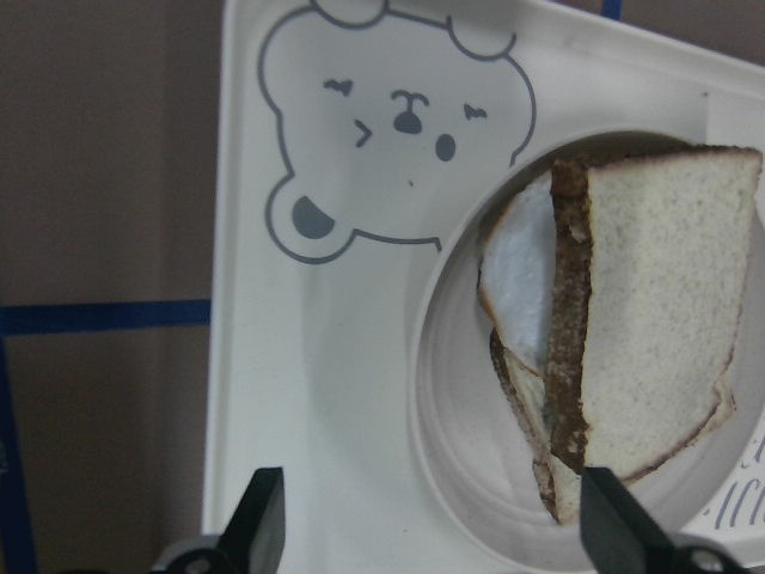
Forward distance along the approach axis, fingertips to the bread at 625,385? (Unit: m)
approx. 0.067 metres
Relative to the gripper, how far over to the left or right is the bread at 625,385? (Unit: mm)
84 millimetres right
